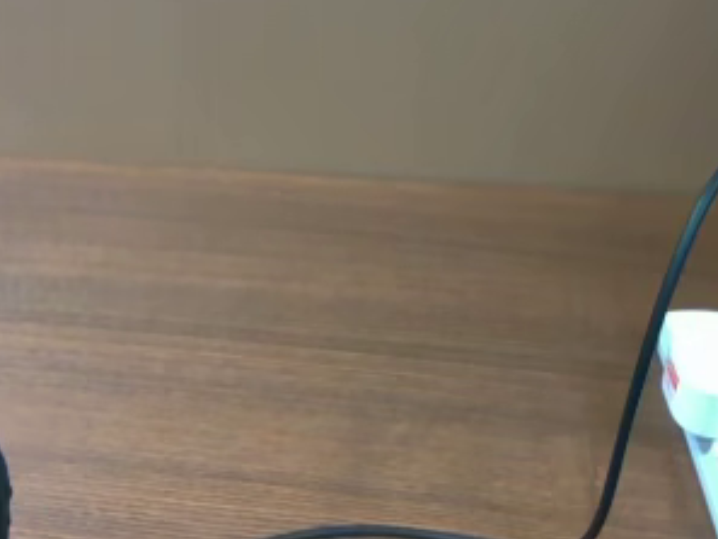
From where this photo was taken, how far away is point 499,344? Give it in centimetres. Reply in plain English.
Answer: Point 499,344 has a depth from the camera of 44.2 centimetres.
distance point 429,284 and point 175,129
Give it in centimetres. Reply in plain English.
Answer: Going straight from point 429,284 to point 175,129 covers 27.4 centimetres.
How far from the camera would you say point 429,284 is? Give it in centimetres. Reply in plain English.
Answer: By my estimate, point 429,284 is 49.9 centimetres from the camera.
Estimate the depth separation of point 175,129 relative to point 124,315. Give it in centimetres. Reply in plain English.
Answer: The depth gap between point 124,315 and the farther point 175,129 is 17.7 centimetres.
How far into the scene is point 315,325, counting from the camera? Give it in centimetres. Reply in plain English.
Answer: The camera is separated from point 315,325 by 45.8 centimetres.
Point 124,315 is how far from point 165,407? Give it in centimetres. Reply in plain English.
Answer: Taking depth into account, point 165,407 and point 124,315 are 9.1 centimetres apart.
